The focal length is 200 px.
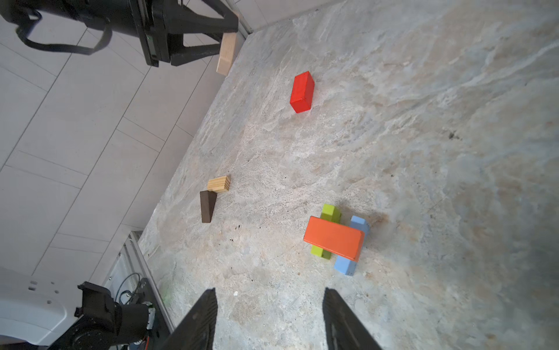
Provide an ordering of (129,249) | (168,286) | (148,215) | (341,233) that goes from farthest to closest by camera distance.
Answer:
(148,215), (129,249), (168,286), (341,233)

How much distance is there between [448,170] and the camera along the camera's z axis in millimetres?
212

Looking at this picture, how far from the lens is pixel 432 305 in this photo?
0.600 feet

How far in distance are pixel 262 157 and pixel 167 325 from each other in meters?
0.353

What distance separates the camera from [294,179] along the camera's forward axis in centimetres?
32.8

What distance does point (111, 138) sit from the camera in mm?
536

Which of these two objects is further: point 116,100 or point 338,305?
point 116,100

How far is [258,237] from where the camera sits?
1.080 ft

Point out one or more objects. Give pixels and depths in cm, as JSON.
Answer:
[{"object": "striped tan block", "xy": [219, 184], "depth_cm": 42.3}, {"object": "lime green bar", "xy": [331, 212], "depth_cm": 24.0}, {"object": "orange block", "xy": [334, 238], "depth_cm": 21.2}, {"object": "light blue bar", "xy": [347, 266], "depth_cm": 20.9}, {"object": "dark brown block", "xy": [207, 206], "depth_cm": 42.2}]

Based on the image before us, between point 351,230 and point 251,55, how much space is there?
1.861ft

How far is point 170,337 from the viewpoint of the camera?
6.5cm

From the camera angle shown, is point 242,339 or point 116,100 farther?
point 116,100

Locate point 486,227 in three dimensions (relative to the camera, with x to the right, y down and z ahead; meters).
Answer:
(0.201, 0.033, 0.181)

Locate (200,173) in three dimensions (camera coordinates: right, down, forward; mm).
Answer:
(-178, -37, 510)

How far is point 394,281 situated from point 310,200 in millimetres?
137

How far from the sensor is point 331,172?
0.958 feet

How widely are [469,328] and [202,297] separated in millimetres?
225

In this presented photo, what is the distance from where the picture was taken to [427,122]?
240 millimetres
